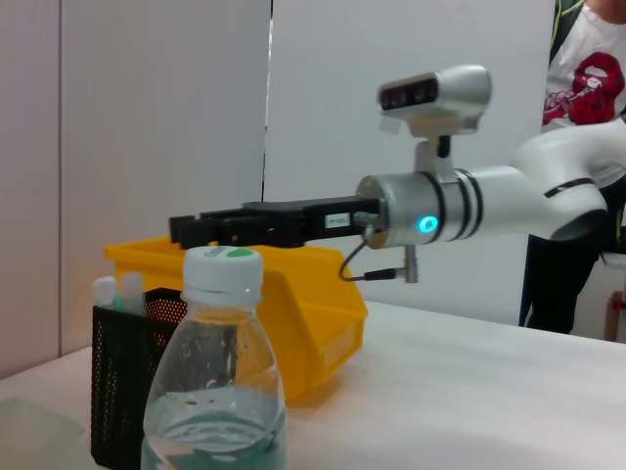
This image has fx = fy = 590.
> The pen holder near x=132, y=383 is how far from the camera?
approximately 0.388 metres
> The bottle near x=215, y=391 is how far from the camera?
approximately 0.223 metres
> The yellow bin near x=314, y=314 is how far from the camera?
approximately 0.603 metres
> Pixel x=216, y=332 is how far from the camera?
approximately 0.229 metres
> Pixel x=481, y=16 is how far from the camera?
approximately 0.792 metres
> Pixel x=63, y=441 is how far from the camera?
approximately 0.364 metres
